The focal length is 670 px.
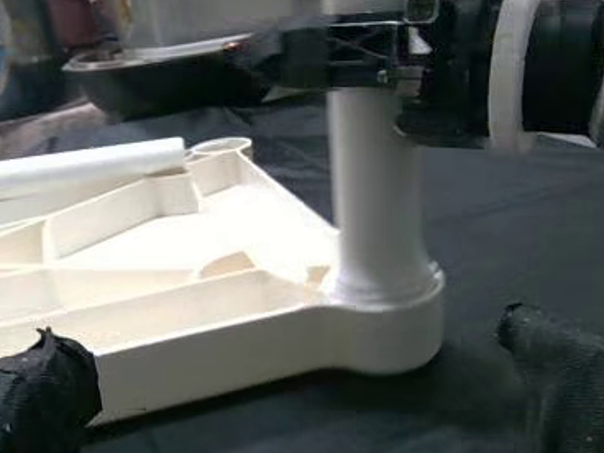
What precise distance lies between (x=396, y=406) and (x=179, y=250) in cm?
21.4

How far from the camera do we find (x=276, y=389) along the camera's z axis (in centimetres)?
29.4

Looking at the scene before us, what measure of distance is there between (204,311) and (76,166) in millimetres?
250

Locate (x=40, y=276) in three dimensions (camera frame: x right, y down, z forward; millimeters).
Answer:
(-135, 26, 333)

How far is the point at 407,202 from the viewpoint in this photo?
0.282 meters

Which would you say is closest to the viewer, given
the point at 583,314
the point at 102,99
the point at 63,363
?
the point at 63,363

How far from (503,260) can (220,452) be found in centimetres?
22.2

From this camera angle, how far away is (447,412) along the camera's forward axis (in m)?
0.269

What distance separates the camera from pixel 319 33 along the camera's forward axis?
25.2cm

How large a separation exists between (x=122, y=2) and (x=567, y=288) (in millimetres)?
821

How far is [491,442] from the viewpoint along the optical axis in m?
0.251

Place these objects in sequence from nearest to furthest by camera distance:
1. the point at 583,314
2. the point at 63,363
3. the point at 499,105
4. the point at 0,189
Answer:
the point at 63,363
the point at 499,105
the point at 583,314
the point at 0,189

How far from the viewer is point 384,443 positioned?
25.5 cm

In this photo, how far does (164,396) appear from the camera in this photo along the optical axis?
277mm

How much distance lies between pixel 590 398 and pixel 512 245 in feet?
1.157

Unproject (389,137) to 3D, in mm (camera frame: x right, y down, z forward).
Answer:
(34, -35, 270)

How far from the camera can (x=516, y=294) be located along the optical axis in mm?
360

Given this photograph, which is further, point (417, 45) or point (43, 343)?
point (417, 45)

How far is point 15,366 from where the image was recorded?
84 millimetres

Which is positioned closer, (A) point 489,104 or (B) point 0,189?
(A) point 489,104

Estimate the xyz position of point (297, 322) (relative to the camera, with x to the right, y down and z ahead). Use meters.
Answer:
(-0.002, 0.042, 0.286)

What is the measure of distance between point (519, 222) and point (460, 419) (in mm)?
225
